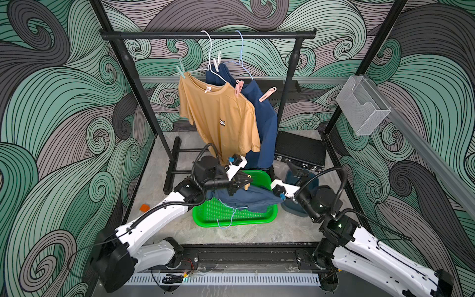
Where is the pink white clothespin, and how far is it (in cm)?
(265, 95), 59.6 cm
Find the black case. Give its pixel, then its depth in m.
(310, 155), 1.033 m
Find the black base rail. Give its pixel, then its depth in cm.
(215, 257), 76.6 cm
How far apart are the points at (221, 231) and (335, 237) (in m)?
0.48
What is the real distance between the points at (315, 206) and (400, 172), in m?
0.50
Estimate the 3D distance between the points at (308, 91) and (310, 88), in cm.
2.2
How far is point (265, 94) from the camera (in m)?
0.60
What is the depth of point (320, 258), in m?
0.65
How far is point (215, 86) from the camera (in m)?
0.69
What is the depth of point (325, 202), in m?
0.49
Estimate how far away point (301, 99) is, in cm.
106.5
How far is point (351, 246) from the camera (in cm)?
49.7
